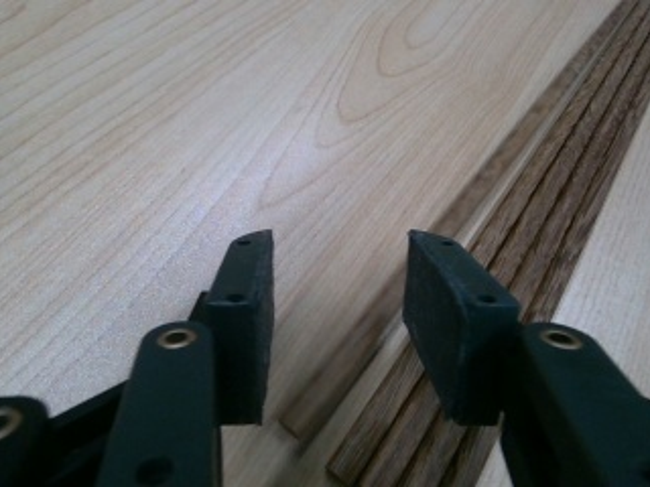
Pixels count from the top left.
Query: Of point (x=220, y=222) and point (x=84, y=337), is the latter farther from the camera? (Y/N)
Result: N
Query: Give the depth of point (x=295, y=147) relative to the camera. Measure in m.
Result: 0.146 metres
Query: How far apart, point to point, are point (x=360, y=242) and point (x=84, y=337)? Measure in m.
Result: 0.079 metres
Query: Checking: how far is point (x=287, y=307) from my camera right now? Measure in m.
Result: 0.119 metres
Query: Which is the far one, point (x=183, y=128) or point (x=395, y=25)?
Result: Point (x=395, y=25)
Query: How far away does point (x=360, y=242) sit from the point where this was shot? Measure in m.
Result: 0.132 metres
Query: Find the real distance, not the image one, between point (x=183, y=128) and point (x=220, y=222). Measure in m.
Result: 0.038 metres
